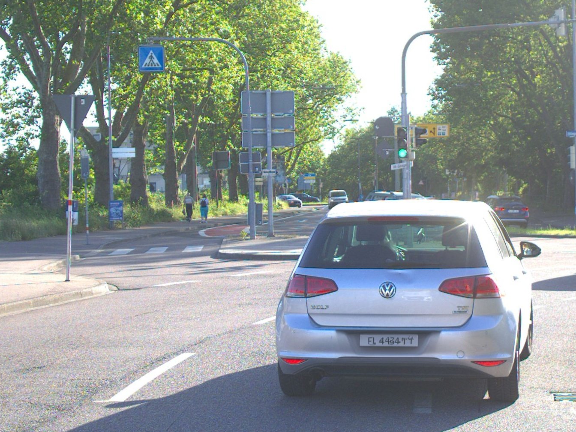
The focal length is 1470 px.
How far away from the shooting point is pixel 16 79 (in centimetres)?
5992

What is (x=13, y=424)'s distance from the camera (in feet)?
32.2

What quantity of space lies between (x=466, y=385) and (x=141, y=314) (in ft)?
32.9

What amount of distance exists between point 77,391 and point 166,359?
6.76ft

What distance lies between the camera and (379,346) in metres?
9.70

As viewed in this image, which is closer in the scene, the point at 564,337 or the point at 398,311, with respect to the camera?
the point at 398,311

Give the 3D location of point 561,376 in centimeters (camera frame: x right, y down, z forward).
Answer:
(227, 132, 1219)

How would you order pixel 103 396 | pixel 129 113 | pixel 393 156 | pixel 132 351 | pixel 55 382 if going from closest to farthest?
pixel 103 396 → pixel 55 382 → pixel 132 351 → pixel 393 156 → pixel 129 113

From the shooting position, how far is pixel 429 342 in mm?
9679

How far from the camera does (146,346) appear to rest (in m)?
14.6

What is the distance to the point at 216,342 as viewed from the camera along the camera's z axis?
48.4 feet

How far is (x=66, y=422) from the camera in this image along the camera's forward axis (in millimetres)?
9820

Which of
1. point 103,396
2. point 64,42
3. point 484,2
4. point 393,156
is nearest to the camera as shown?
point 103,396

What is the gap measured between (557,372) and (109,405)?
4026 mm

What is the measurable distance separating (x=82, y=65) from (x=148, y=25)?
4.01 m

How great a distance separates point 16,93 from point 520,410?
5200 cm

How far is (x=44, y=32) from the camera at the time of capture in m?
57.3

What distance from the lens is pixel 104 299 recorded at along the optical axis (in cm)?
2228

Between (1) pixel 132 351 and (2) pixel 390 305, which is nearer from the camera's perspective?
(2) pixel 390 305

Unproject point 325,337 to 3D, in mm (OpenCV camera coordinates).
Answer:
(250, 807, 9826)

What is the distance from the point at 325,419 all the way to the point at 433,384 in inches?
31.3

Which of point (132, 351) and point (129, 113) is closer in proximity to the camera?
point (132, 351)

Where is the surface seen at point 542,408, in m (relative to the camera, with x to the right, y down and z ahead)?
(1.82, 1.36, 10.47)
